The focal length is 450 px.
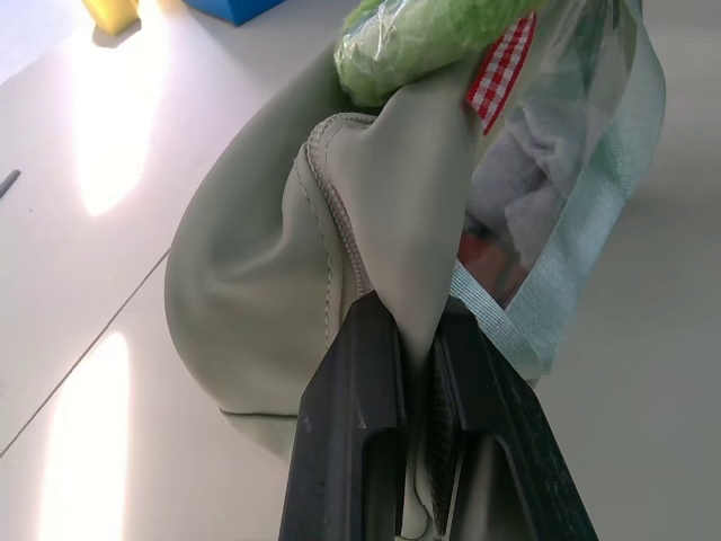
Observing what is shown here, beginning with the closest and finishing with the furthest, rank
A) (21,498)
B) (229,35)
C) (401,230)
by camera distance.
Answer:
(401,230) → (21,498) → (229,35)

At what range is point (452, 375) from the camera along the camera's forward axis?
0.217 ft

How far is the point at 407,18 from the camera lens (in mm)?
89

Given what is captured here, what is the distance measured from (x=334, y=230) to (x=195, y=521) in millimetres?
168

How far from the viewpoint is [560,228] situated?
147 mm

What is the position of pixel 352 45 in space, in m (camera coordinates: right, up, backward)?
(-0.002, 0.051, -0.100)

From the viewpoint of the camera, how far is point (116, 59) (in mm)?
494

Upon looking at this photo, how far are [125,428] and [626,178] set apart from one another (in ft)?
0.84

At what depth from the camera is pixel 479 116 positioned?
94 millimetres

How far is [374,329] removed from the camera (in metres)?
0.07

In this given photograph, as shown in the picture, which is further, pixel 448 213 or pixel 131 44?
pixel 131 44

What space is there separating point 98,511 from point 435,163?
22.6 cm

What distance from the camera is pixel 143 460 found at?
0.22 m

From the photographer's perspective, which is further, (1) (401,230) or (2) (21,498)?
(2) (21,498)

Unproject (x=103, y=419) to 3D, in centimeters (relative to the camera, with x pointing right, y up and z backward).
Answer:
(-13.8, -7.8, -23.4)

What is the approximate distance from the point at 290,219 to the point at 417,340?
45 mm

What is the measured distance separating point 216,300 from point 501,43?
0.09 m

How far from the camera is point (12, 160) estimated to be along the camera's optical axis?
15.92 inches

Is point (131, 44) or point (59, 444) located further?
point (131, 44)

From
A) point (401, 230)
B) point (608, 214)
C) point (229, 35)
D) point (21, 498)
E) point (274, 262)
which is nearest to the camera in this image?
point (401, 230)

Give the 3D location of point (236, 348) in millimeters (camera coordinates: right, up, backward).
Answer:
(-34, -20, -119)

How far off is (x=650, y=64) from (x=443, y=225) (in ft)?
0.45

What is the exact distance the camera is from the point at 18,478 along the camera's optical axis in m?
0.22
